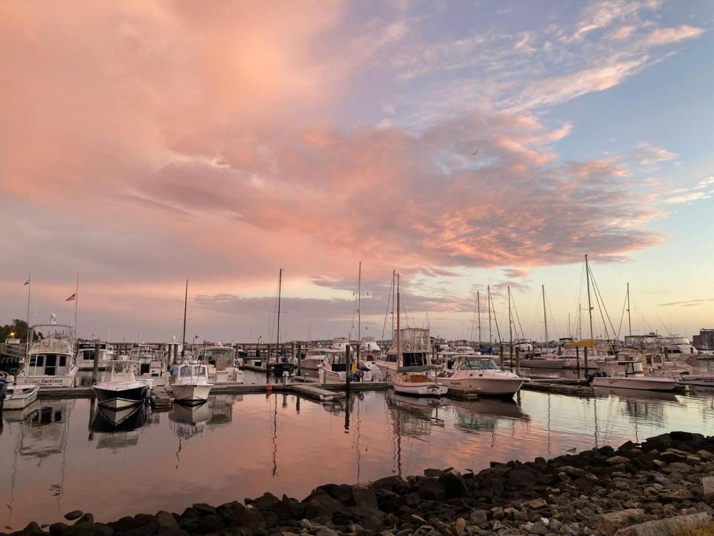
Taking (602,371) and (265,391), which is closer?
(265,391)

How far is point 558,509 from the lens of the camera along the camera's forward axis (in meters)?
10.4

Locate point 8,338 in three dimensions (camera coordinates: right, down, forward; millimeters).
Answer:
(-57331, 11564, 79562)

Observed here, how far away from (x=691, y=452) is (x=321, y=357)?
51821 millimetres

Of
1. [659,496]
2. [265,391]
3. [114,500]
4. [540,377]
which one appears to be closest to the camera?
[659,496]

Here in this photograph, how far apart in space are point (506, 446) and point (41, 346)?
3370 cm

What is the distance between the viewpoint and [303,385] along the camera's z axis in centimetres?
3828

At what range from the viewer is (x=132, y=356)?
5250cm

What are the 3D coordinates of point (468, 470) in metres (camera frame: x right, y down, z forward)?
(3.67, 6.64, 15.84)

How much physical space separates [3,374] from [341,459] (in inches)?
852

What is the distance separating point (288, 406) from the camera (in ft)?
103

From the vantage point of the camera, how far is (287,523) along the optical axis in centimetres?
1060

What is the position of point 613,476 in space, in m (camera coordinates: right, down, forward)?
(7.24, 5.85, 13.62)

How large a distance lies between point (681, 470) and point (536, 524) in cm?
738

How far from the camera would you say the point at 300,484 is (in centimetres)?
1472

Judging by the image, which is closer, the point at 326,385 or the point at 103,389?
the point at 103,389

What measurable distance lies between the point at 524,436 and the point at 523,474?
9152 millimetres

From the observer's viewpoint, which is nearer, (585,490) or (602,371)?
(585,490)

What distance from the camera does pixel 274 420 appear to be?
25.7m

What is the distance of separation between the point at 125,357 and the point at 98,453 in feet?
70.5

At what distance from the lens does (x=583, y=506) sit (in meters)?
10.6

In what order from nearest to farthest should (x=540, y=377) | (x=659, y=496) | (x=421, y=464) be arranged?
(x=659, y=496), (x=421, y=464), (x=540, y=377)

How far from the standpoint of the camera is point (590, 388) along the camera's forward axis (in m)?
39.1
